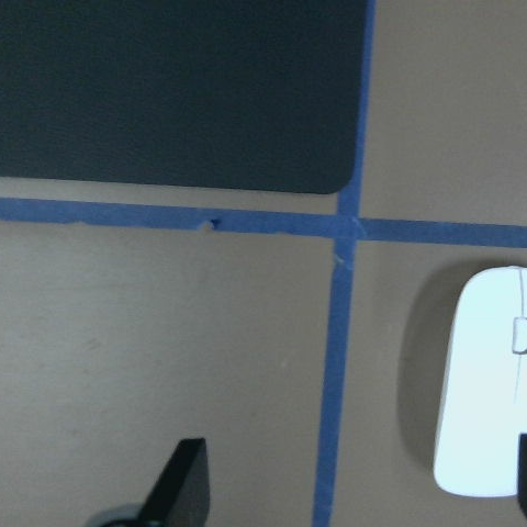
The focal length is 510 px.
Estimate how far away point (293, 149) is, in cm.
21.8
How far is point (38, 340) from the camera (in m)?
0.23
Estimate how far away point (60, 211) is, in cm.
22.1
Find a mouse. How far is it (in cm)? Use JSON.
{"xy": [513, 356], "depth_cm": 22.0}
